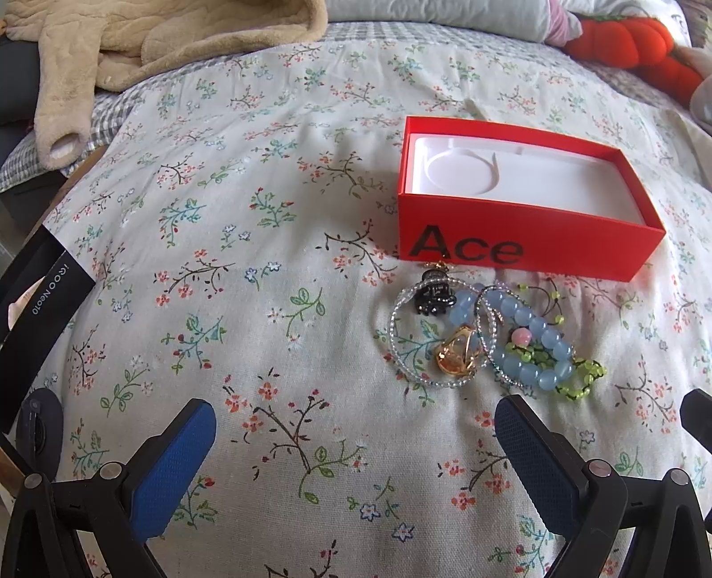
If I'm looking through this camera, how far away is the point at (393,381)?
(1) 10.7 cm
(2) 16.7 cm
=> 2
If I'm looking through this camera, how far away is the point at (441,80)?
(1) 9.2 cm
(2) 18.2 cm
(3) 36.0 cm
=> 3
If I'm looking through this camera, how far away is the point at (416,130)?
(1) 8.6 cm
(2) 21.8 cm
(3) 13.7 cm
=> 2
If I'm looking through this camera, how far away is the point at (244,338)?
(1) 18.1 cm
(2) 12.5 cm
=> 1
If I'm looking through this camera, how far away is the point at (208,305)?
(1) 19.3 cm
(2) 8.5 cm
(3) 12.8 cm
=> 1
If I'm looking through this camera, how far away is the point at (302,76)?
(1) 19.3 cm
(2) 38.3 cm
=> 2
